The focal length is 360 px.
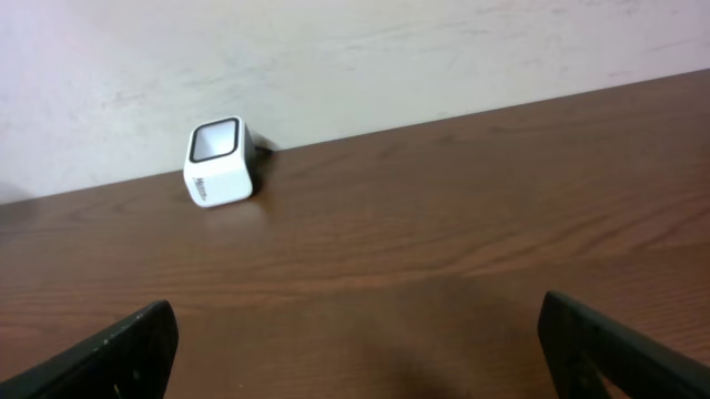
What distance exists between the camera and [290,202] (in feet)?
1.55

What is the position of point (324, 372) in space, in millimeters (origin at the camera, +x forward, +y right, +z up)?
(263, -20, -128)

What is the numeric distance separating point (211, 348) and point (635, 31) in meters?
0.68

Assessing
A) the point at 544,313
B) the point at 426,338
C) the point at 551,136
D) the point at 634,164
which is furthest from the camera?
the point at 551,136

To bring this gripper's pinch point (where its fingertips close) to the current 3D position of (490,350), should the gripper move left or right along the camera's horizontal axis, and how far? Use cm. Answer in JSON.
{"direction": "right", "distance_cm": 9.7}

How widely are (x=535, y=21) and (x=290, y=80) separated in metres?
0.37

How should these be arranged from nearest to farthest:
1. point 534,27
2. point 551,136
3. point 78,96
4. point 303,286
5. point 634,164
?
1. point 303,286
2. point 634,164
3. point 551,136
4. point 534,27
5. point 78,96

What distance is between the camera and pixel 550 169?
16.26 inches

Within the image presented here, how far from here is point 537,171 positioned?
16.32 inches

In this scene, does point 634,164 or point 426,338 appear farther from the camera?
point 634,164

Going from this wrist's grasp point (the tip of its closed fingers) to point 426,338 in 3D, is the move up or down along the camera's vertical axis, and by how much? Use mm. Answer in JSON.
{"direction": "down", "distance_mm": 70}

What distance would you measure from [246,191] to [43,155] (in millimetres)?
447

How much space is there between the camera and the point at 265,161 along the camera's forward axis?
1.966 ft

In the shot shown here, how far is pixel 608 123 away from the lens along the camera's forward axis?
0.47 m

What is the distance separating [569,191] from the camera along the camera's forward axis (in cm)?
37.4

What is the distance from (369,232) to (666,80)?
52.2 centimetres

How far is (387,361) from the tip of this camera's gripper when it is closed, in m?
0.19

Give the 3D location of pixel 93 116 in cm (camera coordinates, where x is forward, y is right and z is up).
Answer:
(60.3, -43.7, 13.7)

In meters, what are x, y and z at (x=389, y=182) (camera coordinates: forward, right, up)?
(0.464, 0.049, 0.020)

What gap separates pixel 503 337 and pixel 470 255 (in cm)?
8.7

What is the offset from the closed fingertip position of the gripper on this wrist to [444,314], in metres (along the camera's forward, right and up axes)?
(0.188, 0.073, -0.057)

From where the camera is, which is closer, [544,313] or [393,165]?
[544,313]

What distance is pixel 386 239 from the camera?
372 mm

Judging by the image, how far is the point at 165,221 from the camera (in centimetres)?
50.2

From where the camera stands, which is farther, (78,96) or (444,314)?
(78,96)

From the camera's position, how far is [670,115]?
453 millimetres

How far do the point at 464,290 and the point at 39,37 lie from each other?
2.268 ft
